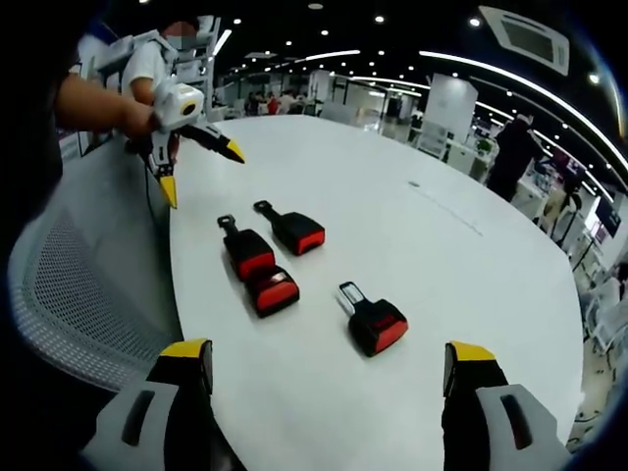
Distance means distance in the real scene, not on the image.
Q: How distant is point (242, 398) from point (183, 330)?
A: Straight line: 10.1 cm.
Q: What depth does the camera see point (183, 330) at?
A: 18.1 cm or so.
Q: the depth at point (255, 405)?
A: That's 13.9 cm.
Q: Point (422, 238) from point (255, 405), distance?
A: Just about 36.8 cm.
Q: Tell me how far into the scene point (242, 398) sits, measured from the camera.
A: 14.2 cm from the camera.
